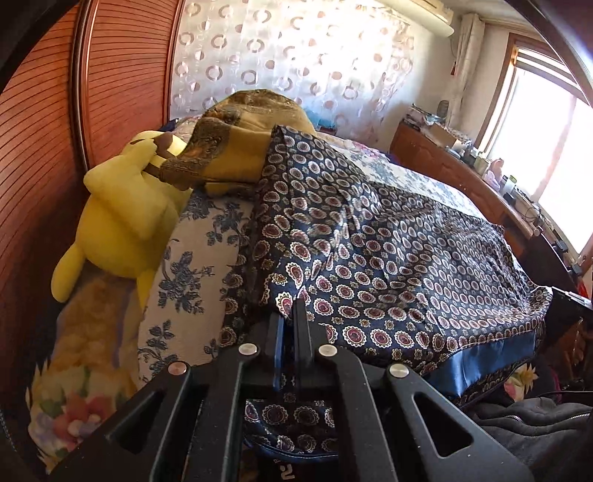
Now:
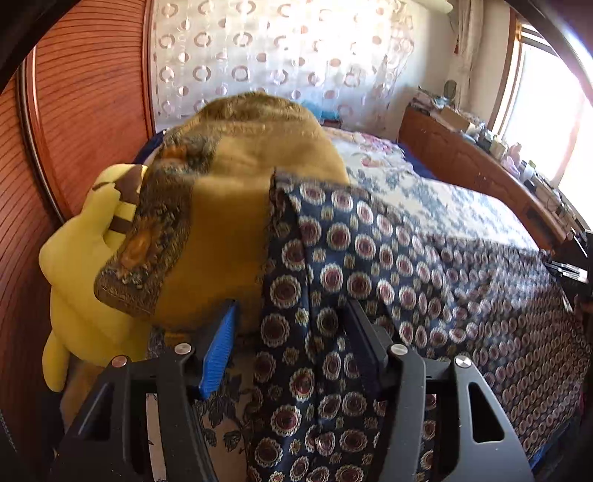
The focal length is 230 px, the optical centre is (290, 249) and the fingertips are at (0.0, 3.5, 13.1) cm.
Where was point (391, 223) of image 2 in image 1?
[335, 165]
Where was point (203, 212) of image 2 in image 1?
[235, 139]
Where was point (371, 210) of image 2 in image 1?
[322, 154]
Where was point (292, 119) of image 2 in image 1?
[288, 108]
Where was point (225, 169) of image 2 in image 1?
[246, 126]
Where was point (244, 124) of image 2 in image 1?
[257, 107]
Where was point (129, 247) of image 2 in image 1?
[186, 154]
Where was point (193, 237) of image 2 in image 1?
[228, 149]
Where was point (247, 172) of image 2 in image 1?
[259, 129]
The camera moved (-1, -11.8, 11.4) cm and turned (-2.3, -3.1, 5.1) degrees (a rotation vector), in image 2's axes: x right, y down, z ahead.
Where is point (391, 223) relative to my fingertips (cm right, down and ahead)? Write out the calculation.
Match in image 1: (335, 165)
Lens distortion: too large to triangulate
Depth ≈ 14.4 cm
Right of the camera ≈ 6.8 cm
Down from the camera ≈ -1.8 cm
Offset = (right, down, depth) - fingertips = (6.8, -1.8, 14.4) - (0.0, 3.5, 13.1) = (6.8, -5.3, 1.3) cm
Between the fingers? no
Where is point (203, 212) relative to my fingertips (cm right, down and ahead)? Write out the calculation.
Match in image 1: (235, 139)
Lens distortion: too large to triangulate
Depth ≈ 14.4 cm
Right of the camera ≈ -5.8 cm
Down from the camera ≈ -2.5 cm
Offset = (right, down, depth) - fingertips = (-5.8, -2.5, 14.4) - (0.0, 3.5, 13.1) = (-5.8, -6.0, 1.3) cm
Between the fingers? no
